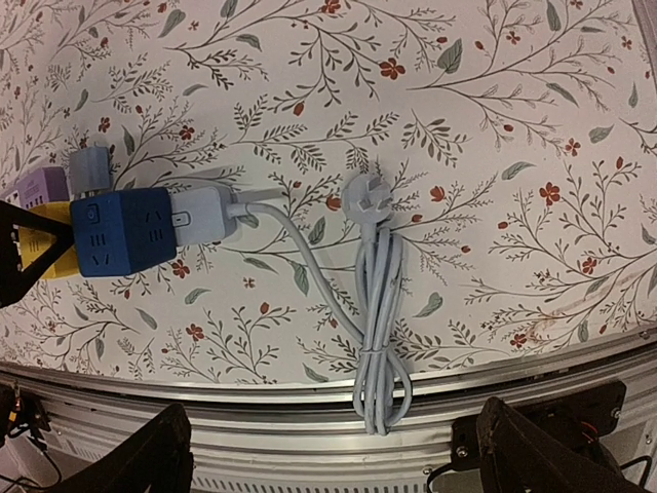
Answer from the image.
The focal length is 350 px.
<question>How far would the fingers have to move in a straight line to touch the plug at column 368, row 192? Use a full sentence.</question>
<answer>The Euclidean distance from the gripper fingertips to the plug at column 368, row 192 is 181 millimetres.</answer>
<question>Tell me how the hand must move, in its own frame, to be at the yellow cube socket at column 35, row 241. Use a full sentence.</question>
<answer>The displacement from the fingertips to the yellow cube socket at column 35, row 241 in the end-effector frame is 234 millimetres left, 1 millimetre up and 130 millimetres forward.</answer>
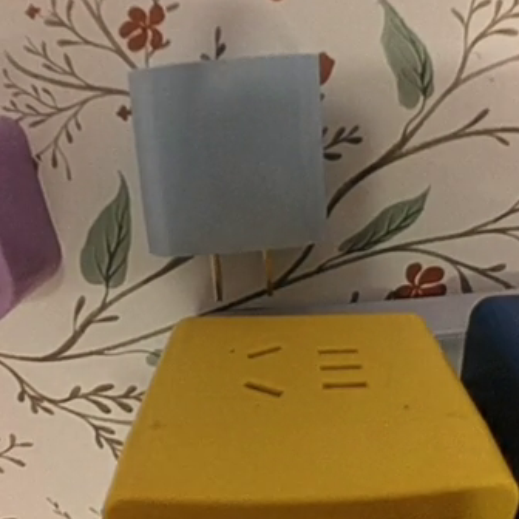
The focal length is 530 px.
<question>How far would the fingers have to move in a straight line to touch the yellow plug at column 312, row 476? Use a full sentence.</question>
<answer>The Euclidean distance from the gripper fingertips to the yellow plug at column 312, row 476 is 36 millimetres.</answer>
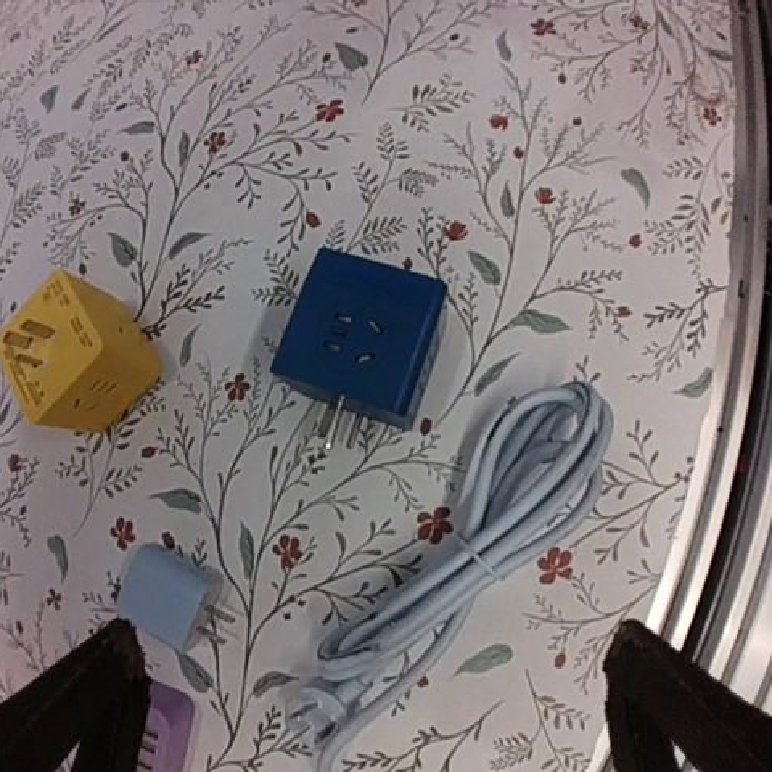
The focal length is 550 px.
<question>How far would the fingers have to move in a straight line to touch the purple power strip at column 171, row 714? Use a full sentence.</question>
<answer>The Euclidean distance from the gripper fingertips to the purple power strip at column 171, row 714 is 205 millimetres.</answer>
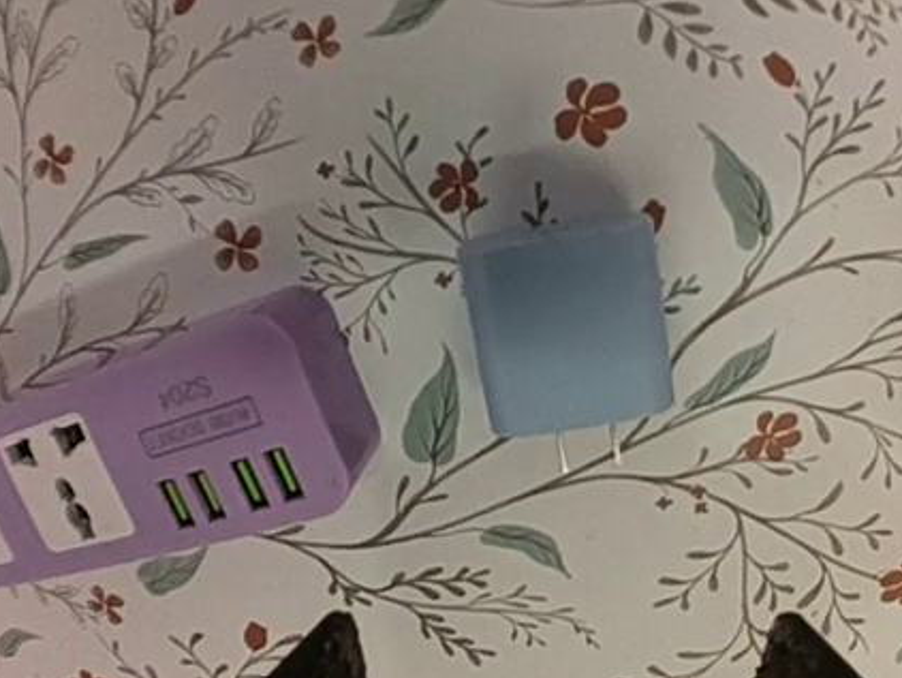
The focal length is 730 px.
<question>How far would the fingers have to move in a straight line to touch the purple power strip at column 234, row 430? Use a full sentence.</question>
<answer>The Euclidean distance from the gripper fingertips to the purple power strip at column 234, row 430 is 93 millimetres.</answer>
